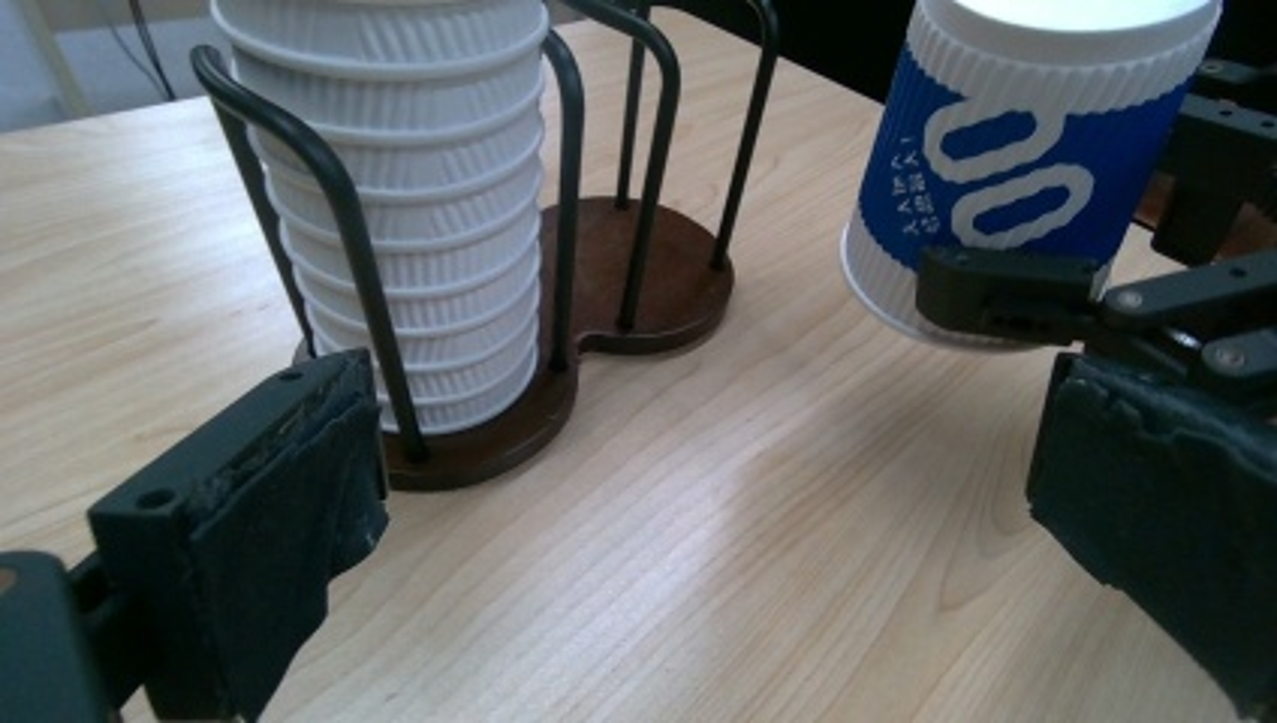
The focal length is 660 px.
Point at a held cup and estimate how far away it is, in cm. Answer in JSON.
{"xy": [1028, 167], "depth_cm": 14.9}
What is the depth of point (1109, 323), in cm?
15.1
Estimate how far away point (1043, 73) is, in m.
0.134
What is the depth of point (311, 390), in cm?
7.4
